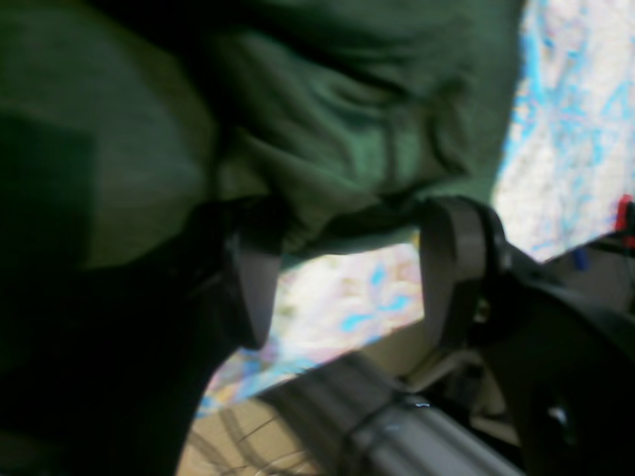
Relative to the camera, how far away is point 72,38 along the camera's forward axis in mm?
104

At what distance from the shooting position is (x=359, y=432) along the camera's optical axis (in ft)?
0.752

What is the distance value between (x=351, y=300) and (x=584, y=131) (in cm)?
35.6

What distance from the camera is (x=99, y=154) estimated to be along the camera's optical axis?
115 millimetres

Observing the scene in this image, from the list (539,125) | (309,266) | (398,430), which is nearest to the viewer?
(309,266)

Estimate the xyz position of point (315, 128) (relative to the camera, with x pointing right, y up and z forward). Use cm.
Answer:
(0.0, 3.6, 12.1)

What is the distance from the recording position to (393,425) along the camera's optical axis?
9.00 inches

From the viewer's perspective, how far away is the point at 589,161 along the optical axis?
0.404 metres

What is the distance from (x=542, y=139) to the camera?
0.319 meters

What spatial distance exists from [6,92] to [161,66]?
0.124ft

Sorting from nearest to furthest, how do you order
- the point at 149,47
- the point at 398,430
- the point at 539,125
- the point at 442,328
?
the point at 442,328 → the point at 149,47 → the point at 398,430 → the point at 539,125

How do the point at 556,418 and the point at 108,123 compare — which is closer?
the point at 556,418

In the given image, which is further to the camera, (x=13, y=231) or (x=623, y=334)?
(x=13, y=231)

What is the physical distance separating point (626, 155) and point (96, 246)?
0.651 metres

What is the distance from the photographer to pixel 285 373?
0.675 ft

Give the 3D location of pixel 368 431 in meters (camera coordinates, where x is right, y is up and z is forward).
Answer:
(0.033, -0.125, 0.228)

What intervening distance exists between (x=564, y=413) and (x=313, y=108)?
106mm

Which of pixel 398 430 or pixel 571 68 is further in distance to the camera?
pixel 571 68

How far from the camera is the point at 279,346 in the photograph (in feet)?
0.643

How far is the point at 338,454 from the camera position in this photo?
232 millimetres

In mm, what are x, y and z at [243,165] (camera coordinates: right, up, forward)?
(-23, 23, 120)

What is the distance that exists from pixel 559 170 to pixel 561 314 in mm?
376

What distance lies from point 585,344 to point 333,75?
0.105 meters
